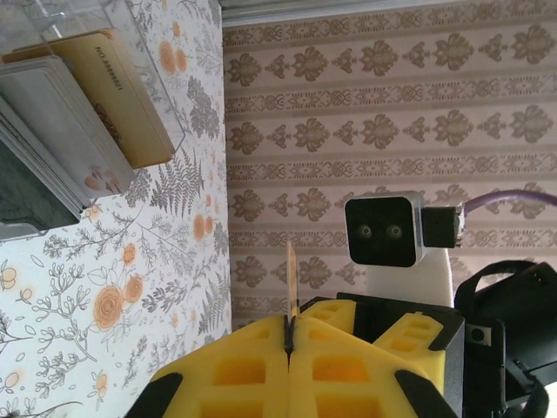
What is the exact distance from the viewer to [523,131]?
2.025 ft

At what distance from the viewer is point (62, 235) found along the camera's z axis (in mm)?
263

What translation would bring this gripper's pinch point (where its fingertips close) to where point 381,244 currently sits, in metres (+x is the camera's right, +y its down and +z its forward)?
(0.056, -0.014, 0.101)

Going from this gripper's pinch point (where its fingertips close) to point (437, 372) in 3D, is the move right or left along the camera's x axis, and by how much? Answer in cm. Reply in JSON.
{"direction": "right", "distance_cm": 5.2}

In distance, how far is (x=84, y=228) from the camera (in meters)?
0.287

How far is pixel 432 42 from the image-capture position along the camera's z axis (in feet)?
2.083

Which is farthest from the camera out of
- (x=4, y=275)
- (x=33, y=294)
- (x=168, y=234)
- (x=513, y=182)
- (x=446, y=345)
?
(x=513, y=182)

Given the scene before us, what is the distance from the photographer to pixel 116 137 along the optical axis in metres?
0.210

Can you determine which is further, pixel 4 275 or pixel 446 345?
pixel 4 275

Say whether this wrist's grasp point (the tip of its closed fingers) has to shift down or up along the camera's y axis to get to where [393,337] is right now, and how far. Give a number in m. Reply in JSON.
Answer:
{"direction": "down", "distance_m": 0.019}

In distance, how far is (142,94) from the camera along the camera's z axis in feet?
0.654

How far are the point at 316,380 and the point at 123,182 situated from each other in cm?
19.7

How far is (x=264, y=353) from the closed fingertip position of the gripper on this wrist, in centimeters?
2.5

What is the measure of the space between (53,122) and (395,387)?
0.655 feet

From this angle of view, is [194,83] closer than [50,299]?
No

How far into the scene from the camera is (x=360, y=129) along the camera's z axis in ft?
2.191

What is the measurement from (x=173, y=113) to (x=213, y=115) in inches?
5.93

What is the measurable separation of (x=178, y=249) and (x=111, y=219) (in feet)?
0.465

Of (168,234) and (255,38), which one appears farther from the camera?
(255,38)

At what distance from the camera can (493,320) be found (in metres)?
0.169

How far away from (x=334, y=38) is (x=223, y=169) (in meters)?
0.341

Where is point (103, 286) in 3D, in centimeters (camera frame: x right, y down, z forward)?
(-16.4, 7.0, 30.9)

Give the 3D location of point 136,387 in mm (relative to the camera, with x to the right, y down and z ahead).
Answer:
(-154, 188, 355)

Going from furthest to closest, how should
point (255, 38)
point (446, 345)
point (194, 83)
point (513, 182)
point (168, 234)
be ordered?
point (255, 38) → point (513, 182) → point (194, 83) → point (168, 234) → point (446, 345)

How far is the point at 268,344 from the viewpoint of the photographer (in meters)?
0.074

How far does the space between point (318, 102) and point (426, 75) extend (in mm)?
208

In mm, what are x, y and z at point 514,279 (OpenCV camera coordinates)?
(159, 47, 229)
